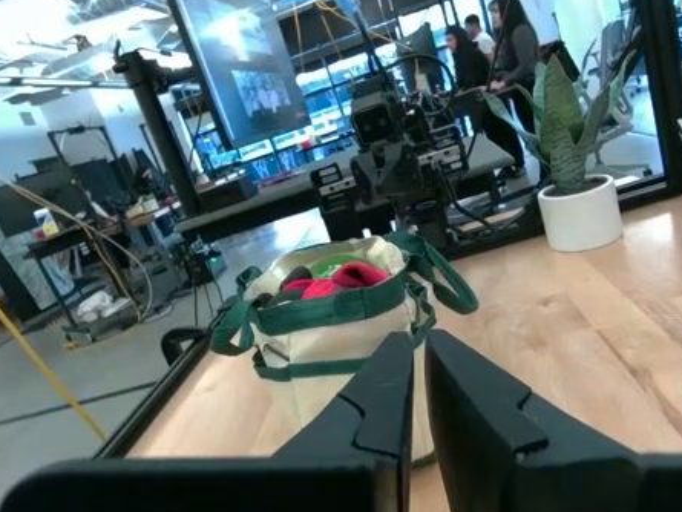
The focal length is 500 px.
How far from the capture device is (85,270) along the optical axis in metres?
4.78

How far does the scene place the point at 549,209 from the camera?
0.63 m

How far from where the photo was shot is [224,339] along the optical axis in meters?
0.34

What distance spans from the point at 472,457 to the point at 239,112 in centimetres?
111.0

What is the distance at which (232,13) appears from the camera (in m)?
1.20

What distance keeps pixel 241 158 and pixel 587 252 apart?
772mm

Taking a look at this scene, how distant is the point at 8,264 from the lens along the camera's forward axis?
200.94 inches

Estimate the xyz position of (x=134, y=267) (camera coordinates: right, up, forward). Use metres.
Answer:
(-1.897, -0.106, 4.654)

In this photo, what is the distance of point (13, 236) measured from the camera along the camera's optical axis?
14.020 feet

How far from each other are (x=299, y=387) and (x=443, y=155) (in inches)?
13.51

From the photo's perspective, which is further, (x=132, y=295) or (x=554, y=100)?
(x=132, y=295)

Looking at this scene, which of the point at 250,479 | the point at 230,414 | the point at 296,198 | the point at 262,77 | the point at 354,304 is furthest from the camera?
the point at 262,77

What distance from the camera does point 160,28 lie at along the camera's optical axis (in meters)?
4.71

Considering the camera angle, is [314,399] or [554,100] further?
[554,100]

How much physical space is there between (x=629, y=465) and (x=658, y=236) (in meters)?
0.65

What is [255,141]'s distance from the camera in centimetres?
113.5

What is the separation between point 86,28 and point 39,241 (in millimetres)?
2098

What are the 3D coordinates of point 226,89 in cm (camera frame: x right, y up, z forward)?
(-24.1, 35.1, 106.1)

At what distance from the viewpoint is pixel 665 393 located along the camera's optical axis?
1.106 feet

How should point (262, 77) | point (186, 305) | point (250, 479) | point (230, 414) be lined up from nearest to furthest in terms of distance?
point (250, 479) → point (230, 414) → point (262, 77) → point (186, 305)

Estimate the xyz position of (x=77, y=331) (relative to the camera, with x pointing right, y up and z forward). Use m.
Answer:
(-2.267, -0.655, 4.366)

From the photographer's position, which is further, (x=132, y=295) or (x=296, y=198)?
(x=132, y=295)

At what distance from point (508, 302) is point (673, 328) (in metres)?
0.18
